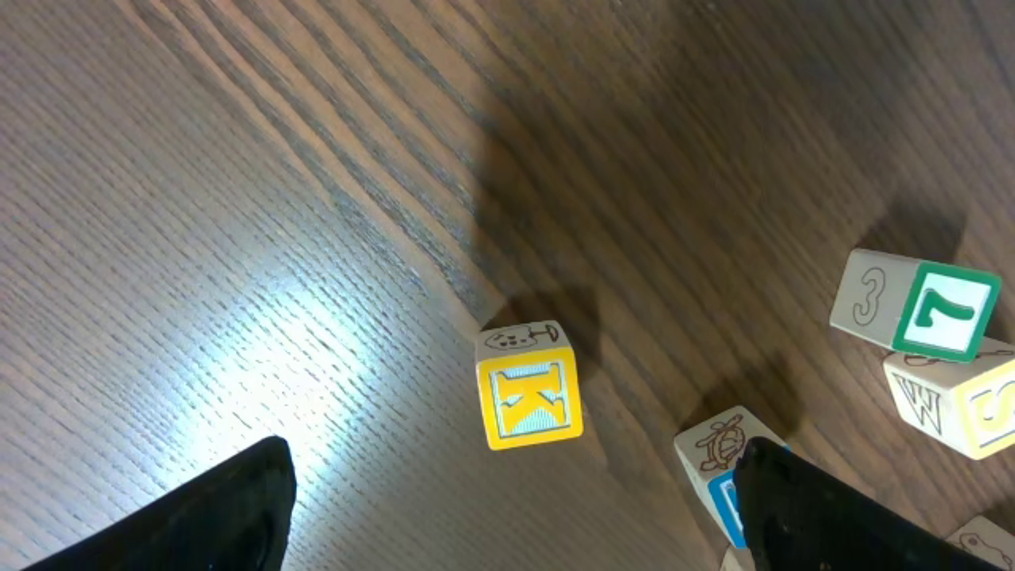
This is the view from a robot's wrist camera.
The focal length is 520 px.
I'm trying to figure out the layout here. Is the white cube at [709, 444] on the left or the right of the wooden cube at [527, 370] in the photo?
right
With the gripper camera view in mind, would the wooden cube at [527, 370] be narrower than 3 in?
yes
